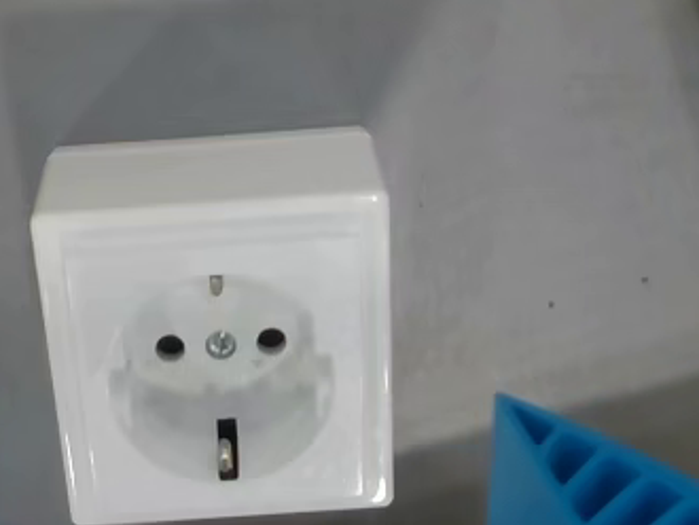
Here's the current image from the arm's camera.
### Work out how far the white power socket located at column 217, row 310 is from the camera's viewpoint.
236 millimeters

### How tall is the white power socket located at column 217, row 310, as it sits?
52 millimeters

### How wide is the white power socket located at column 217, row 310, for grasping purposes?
59 millimeters

